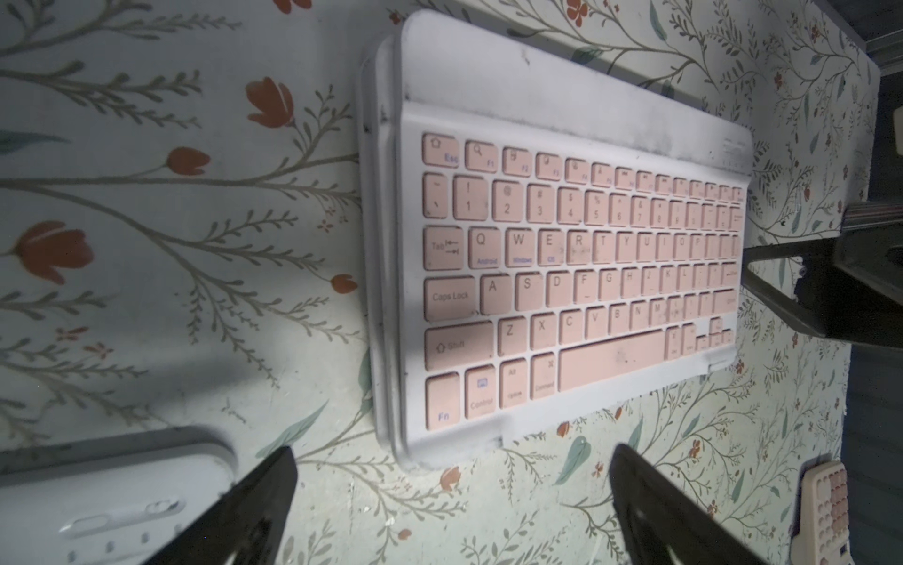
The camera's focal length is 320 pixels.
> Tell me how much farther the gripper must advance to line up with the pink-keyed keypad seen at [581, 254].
7.1 cm
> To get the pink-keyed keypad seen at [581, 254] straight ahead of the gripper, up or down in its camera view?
Up
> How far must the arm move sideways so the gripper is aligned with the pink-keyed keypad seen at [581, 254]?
Right 5.9 cm
